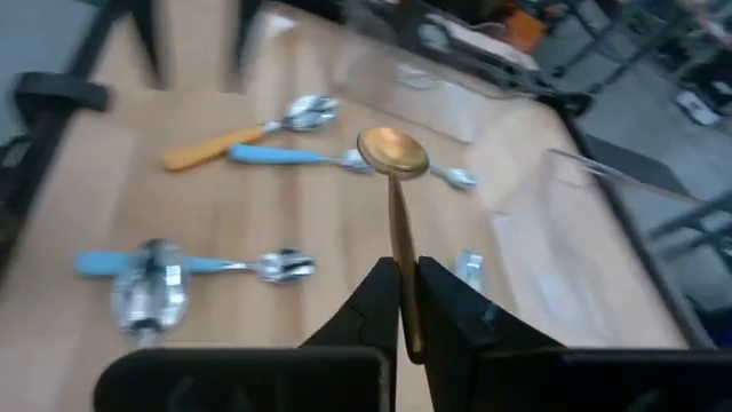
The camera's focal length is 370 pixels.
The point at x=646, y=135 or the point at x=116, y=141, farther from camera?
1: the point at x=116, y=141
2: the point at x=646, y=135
2
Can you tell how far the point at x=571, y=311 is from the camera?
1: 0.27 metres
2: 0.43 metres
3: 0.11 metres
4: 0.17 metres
2
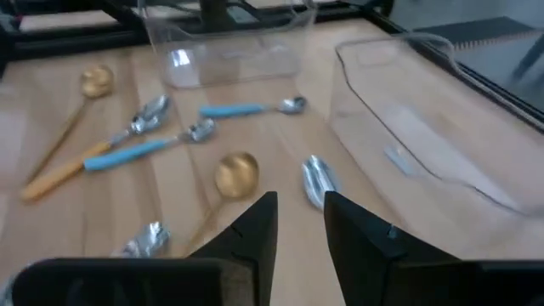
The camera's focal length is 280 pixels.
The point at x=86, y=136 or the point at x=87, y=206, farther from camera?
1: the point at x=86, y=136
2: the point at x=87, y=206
1
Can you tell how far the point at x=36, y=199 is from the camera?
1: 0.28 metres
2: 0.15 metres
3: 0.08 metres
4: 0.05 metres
1
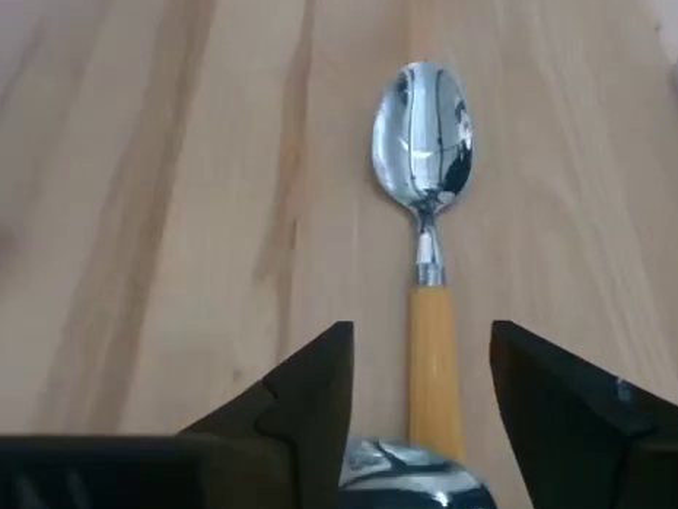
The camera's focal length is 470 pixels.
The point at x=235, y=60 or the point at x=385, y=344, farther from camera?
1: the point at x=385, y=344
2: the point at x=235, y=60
2
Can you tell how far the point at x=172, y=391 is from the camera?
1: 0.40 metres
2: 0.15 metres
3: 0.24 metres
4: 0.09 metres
2
